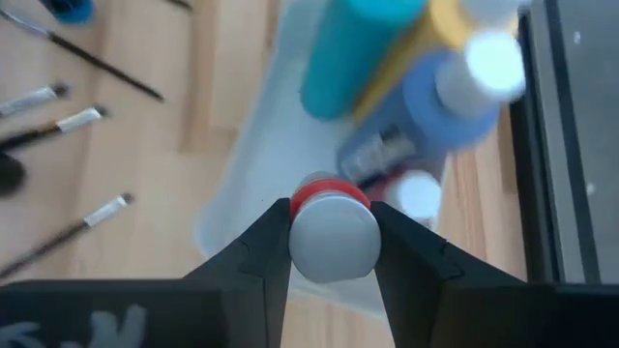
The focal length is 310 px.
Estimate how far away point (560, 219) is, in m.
0.28
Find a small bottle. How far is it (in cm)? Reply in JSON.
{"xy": [435, 116], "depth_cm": 14.2}
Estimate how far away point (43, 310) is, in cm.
3.6
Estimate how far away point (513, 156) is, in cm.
30.7
